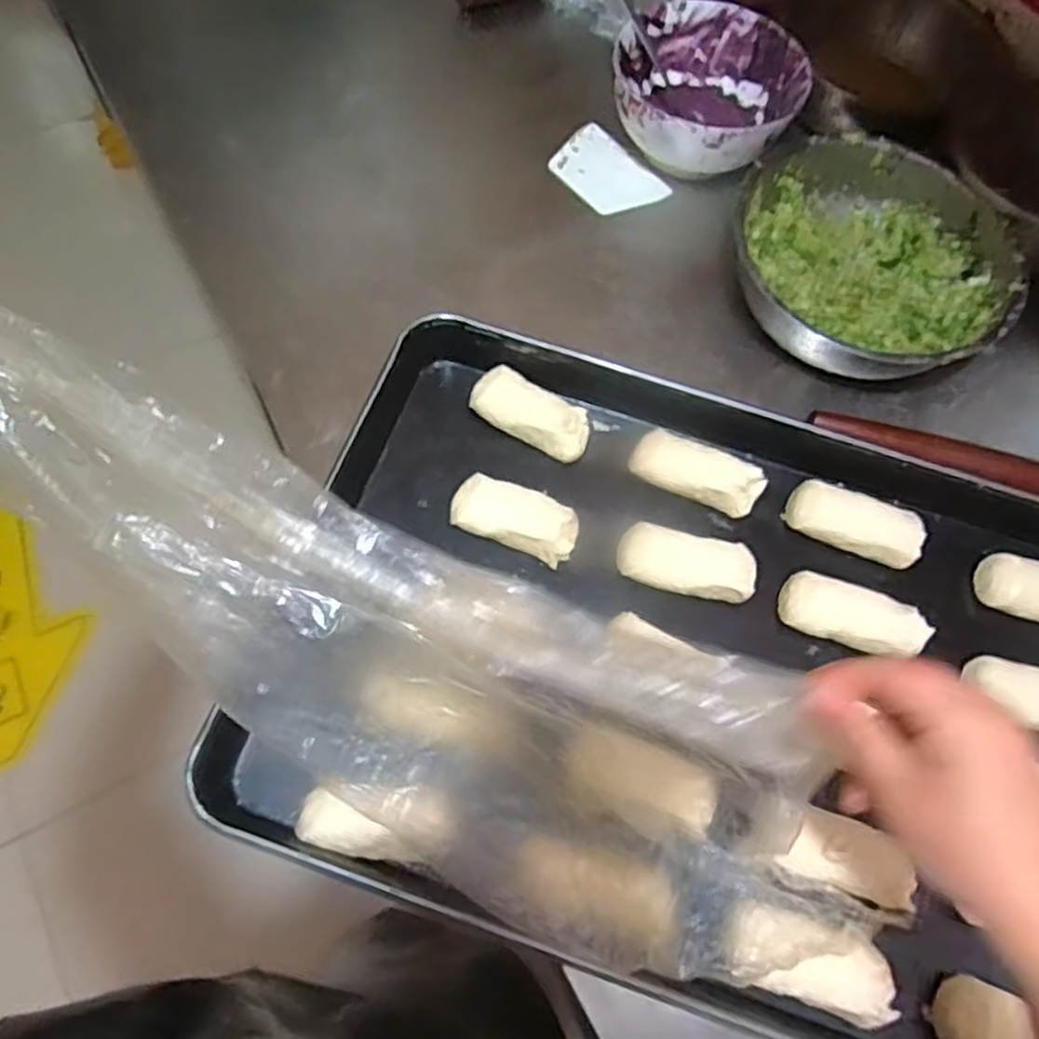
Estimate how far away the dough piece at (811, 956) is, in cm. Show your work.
Edges: (727, 925), (895, 990)
Actual span ≈ 10.6 cm
Span in pixels = √((895 − 727)² + (990 − 925)²) = 180 px
Focal length ≈ 750 px
Depth = focal length × actual span / span in pixels = 750 × 10.6 / 180 = 44.2 cm
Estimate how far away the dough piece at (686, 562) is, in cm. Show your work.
Edges: (616, 548), (756, 580)
Actual span ≈ 10.4 cm
Span in pixels = √((756 − 616)² + (580 − 548)²) = 144 px
Depth = focal length × actual span / span in pixels = 750 × 10.4 / 144 = 54.2 cm
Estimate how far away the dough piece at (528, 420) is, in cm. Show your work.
Edges: (474, 383), (586, 446)
Actual span ≈ 10.0 cm
Span in pixels = √((586 − 474)² + (446 − 383)²) = 129 px
Depth = focal length × actual span / span in pixels = 750 × 10.0 / 129 = 58.1 cm
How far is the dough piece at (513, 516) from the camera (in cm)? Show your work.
Edges: (455, 492), (575, 544)
Actual span ≈ 9.6 cm
Span in pixels = √((575 − 455)² + (544 − 492)²) = 131 px
Depth = focal length × actual span / span in pixels = 750 × 9.6 / 131 = 55.0 cm
